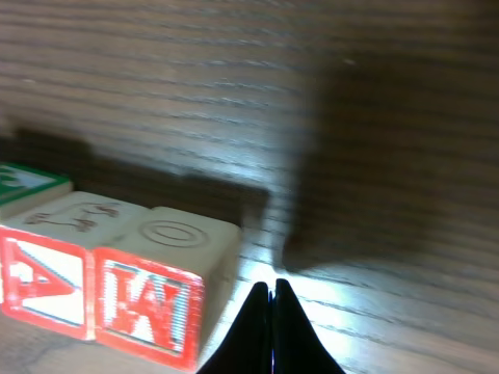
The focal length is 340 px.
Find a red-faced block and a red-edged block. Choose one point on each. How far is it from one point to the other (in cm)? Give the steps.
Red-faced block: pixel (165, 276), depth ≈ 8.1 cm
Red-edged block: pixel (149, 292), depth ≈ 8.3 cm
Offset across the image ≈ 0.6 cm
Depth offset = 8.3 - 8.1 = 0.2 cm
Straight-line distance = √(offset across the image² + depth offset²) = √(0.6² + 0.2²) = 0.6 cm
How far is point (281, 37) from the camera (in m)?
0.087
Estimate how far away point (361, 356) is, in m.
0.108
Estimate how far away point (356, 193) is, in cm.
9.4
